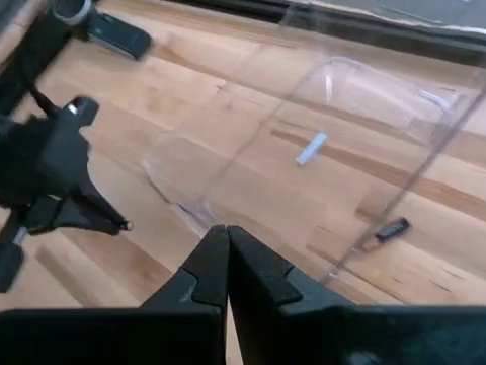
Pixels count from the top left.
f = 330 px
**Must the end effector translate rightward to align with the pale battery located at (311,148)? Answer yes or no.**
yes

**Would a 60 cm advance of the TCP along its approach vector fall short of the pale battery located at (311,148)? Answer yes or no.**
no

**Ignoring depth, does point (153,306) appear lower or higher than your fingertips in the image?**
lower

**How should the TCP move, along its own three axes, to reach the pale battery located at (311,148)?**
10.4 cm to the right; 3.0 cm down; 23.4 cm forward

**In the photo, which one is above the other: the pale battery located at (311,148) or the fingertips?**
the pale battery located at (311,148)

